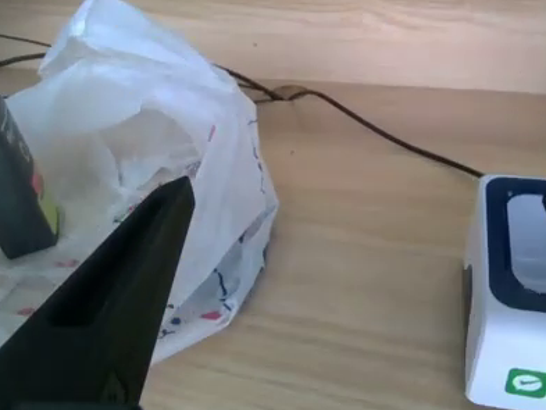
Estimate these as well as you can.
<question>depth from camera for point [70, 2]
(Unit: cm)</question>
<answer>about 61 cm</answer>
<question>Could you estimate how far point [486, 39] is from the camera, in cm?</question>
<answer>about 44 cm</answer>
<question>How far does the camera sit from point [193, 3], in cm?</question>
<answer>about 55 cm</answer>
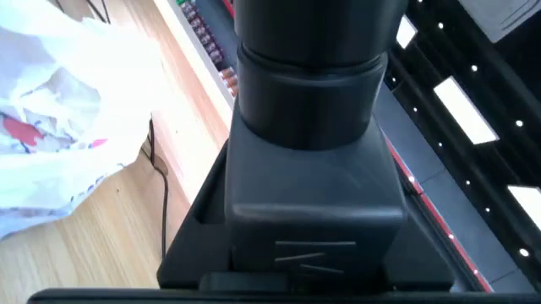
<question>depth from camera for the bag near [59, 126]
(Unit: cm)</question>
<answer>about 26 cm</answer>
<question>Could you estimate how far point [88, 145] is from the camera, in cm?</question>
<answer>about 27 cm</answer>
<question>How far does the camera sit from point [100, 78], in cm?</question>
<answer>about 30 cm</answer>
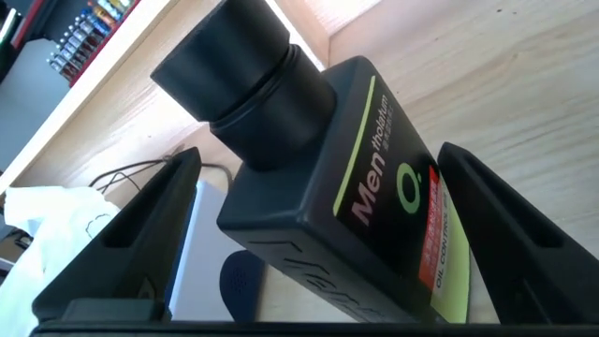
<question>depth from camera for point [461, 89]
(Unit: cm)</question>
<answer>about 20 cm</answer>
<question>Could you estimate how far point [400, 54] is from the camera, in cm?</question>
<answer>about 27 cm</answer>
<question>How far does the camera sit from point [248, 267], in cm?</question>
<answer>about 20 cm</answer>
